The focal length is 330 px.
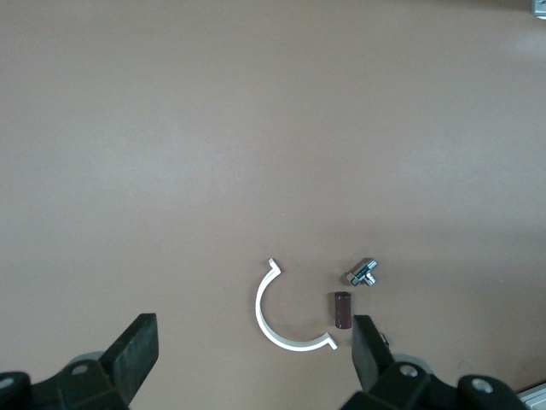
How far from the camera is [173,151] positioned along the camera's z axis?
598 millimetres

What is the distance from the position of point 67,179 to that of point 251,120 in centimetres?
35.2

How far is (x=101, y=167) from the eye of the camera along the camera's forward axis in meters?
0.60

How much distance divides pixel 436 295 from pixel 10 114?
2.783ft

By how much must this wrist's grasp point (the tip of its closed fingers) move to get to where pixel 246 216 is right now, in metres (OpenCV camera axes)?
(-0.042, -0.048, 0.441)

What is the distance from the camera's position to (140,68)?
1.935 feet

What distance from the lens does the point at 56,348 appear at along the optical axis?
614mm

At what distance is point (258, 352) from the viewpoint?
618mm

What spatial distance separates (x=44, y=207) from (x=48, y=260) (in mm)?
100

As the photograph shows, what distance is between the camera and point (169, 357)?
61.7 cm

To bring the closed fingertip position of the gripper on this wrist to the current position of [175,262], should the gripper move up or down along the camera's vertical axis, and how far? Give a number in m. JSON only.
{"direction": "down", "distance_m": 0.037}

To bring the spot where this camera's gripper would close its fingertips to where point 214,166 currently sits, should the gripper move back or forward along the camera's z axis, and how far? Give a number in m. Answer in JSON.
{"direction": "forward", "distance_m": 0.436}

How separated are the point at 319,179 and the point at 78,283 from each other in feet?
1.59

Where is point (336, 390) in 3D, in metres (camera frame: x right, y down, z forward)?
(0.115, 0.345, 0.623)

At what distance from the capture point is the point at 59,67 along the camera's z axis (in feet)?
1.93

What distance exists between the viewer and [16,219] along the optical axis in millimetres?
602

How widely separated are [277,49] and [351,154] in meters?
0.23

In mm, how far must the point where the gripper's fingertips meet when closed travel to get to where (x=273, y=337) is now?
470

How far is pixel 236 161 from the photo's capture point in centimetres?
60.0

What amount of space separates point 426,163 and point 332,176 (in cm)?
17.6

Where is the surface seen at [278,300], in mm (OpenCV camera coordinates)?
(5, 170, 614)

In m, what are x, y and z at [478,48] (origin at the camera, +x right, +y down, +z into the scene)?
(0.366, -0.290, 0.593)
